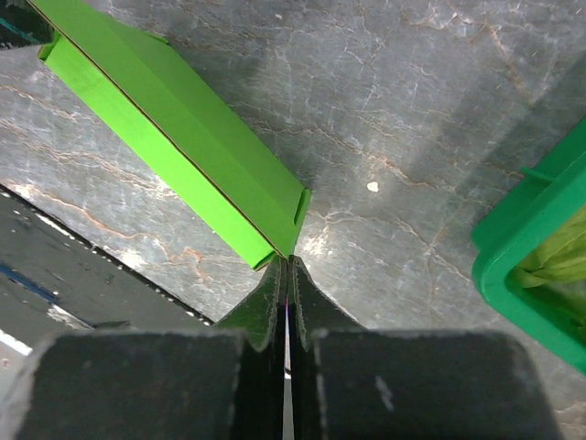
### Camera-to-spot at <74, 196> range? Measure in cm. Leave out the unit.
25.0

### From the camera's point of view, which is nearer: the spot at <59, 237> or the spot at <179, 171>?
spot at <179, 171>

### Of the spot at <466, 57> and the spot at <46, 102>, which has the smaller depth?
spot at <466, 57>

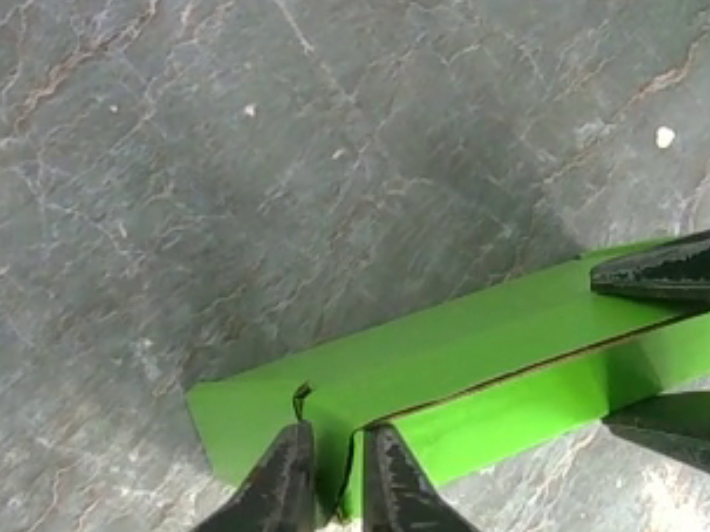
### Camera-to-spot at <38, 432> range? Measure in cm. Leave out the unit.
21.4

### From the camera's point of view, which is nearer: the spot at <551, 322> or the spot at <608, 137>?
spot at <551, 322>

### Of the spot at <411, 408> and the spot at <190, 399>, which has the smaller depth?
spot at <411, 408>

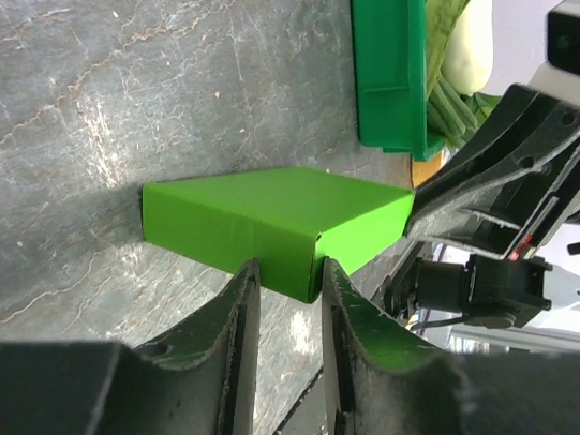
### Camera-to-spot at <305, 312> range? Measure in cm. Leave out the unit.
30.9

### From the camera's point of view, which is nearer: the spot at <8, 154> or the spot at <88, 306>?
spot at <8, 154>

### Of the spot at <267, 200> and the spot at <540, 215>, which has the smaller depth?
spot at <267, 200>

